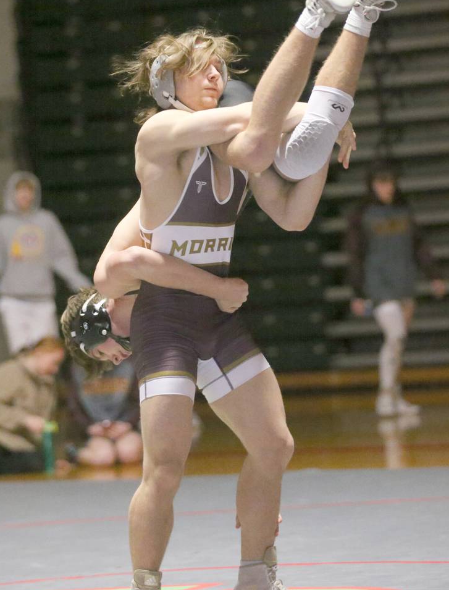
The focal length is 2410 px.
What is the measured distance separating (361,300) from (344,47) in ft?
38.0

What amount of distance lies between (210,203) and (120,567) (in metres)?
2.32

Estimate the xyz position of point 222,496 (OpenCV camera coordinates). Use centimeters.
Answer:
(-1, 92, 1095)

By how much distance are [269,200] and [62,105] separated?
1433 centimetres

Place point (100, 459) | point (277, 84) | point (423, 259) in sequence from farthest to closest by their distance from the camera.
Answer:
point (423, 259), point (100, 459), point (277, 84)

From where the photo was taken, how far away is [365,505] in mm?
10008

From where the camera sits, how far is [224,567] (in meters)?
7.86

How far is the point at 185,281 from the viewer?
614 cm

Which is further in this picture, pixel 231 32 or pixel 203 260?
pixel 231 32

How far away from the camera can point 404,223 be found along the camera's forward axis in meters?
17.3

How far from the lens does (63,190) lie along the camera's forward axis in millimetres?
20626

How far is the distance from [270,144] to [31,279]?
10991mm

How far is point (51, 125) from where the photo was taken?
67.4ft

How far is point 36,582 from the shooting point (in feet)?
25.5

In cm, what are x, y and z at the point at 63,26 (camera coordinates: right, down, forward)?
(-136, -228, 2041)

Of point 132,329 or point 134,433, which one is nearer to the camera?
point 132,329

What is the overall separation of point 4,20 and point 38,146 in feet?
4.26

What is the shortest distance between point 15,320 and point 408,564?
917cm

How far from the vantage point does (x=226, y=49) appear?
6252 millimetres

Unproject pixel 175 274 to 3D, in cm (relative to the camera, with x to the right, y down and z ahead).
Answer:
(-13, -5, 612)

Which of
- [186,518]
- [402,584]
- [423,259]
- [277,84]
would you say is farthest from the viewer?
[423,259]

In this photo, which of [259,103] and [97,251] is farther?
[97,251]

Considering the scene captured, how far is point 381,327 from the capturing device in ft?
56.8
